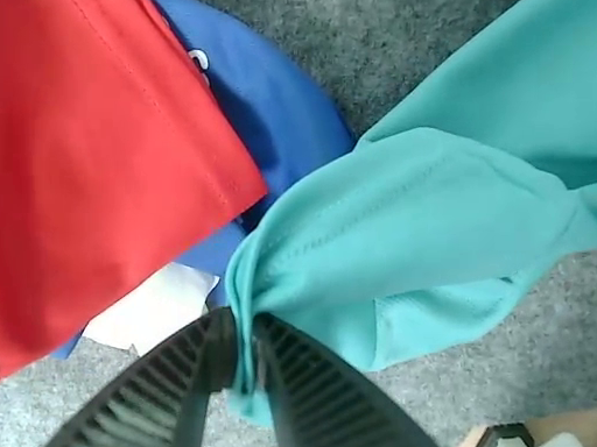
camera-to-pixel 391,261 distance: 5.9 inches
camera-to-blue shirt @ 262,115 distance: 7.1 inches
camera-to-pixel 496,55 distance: 6.6 inches
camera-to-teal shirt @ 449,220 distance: 6.0 inches
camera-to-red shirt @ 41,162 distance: 5.9 inches
